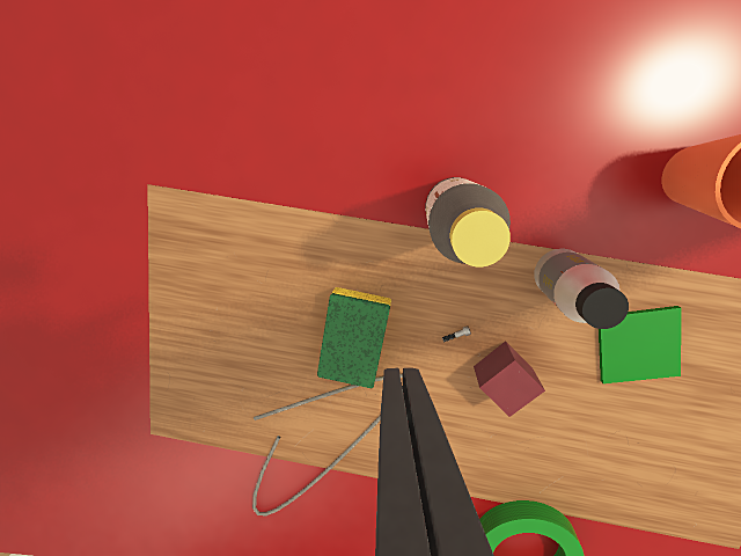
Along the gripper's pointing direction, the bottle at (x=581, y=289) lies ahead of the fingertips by 186 millimeters.
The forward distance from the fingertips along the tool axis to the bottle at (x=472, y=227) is 126 millimeters.
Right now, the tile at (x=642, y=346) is 371 millimeters from the gripper tips.
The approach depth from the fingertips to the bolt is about 263 millimeters.
